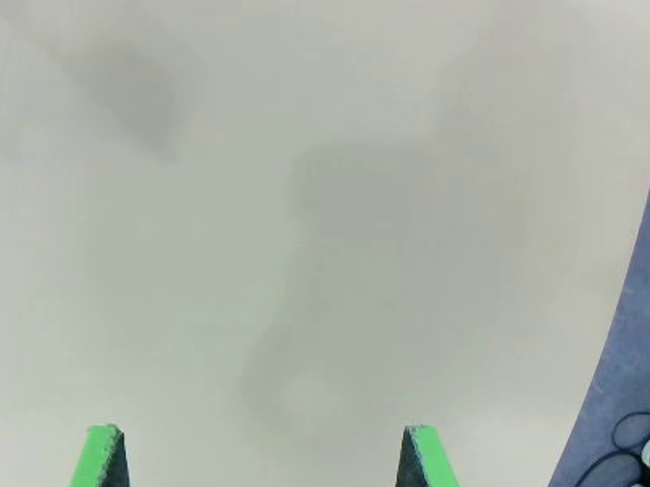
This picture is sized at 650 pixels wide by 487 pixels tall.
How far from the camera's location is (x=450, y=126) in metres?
0.318

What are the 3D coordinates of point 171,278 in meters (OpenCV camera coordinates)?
(-0.082, 0.018, 0.306)

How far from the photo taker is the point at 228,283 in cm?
31.1

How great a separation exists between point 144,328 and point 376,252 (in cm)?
13.5

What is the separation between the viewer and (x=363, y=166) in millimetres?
314

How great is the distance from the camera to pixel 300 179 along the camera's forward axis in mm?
310

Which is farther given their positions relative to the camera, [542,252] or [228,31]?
[542,252]

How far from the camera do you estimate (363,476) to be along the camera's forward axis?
33.5 cm

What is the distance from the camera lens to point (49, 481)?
0.308m

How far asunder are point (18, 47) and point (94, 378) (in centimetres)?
19.4

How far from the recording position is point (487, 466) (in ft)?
1.134

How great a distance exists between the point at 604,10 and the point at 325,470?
1.110 feet

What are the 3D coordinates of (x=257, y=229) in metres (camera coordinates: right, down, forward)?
(-0.036, -0.008, 0.310)

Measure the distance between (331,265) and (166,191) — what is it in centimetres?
9.7

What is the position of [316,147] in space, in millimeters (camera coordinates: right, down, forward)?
(-4, -52, 310)

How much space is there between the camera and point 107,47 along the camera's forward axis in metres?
0.288

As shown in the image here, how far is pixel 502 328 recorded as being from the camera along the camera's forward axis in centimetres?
33.6

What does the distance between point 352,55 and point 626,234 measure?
204mm

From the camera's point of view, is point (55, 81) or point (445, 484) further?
point (55, 81)

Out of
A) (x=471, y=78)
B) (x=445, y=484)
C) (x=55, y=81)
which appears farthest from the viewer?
(x=471, y=78)

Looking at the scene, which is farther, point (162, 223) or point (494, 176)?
point (494, 176)

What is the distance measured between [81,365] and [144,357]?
3.8 centimetres

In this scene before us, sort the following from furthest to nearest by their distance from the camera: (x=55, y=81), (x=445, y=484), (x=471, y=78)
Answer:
1. (x=471, y=78)
2. (x=55, y=81)
3. (x=445, y=484)
